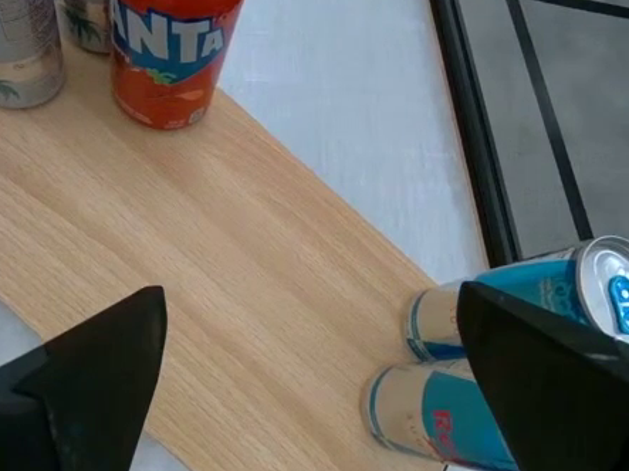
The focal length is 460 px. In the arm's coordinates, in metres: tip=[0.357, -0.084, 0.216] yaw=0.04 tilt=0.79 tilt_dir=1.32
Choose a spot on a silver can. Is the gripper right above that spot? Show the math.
Silver can: pixel (0, 39)
Spot straight below the gripper: (200, 379)
Offset right in the image ≈ -0.118 m
Offset up in the image ≈ 0.149 m
Image right, in the arm's axes = (cos(yaw), sin(yaw)) = (cos(0.04), sin(0.04)) = (0.999, 0.040)
Image up, in the arm's axes = (-sin(yaw), cos(yaw)) = (-0.040, 0.999)
Move = offset right × image right + offset up × image up = -0.118 × (0.999, 0.040) + 0.149 × (-0.040, 0.999) = (-0.124, 0.144) m
New position = tip + move = (0.357, -0.084) + (-0.124, 0.144) = (0.233, 0.060) m
Length of the move = √((-0.124)² + 0.144²) = 0.190 m
Lined up (within 0.02 m)? 0.190 ≥ 0.02, so no
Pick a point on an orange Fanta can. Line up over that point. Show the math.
Orange Fanta can: pixel (175, 46)
Spot straight below the gripper: (200, 379)
Offset right in the image ≈ -0.035 m
Offset up in the image ≈ 0.147 m
Image right, in the arm's axes = (cos(yaw), sin(yaw)) = (cos(0.04), sin(0.04)) = (0.999, 0.040)
Image up, in the arm's axes = (-sin(yaw), cos(yaw)) = (-0.040, 0.999)
Move = offset right × image right + offset up × image up = -0.035 × (0.999, 0.040) + 0.147 × (-0.040, 0.999) = (-0.041, 0.145) m
New position = tip + move = (0.357, -0.084) + (-0.041, 0.145) = (0.316, 0.061) m
Length of the move = √((-0.041)² + 0.145²) = 0.151 m
Already lined up (within 0.02 m)? 0.151 ≥ 0.02, so no
